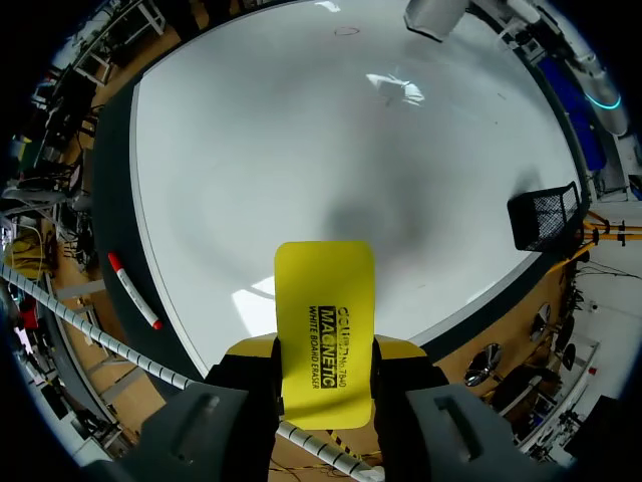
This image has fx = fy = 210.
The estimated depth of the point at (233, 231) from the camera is 19.9 cm.
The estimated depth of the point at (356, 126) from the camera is 19.7 cm.
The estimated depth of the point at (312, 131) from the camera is 19.6 cm.
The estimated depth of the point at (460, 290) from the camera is 20.8 cm.
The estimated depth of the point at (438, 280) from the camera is 20.6 cm.
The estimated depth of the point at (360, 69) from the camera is 19.3 cm.
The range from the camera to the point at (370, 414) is 8.2 cm.
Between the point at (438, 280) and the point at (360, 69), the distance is 26.9 cm.
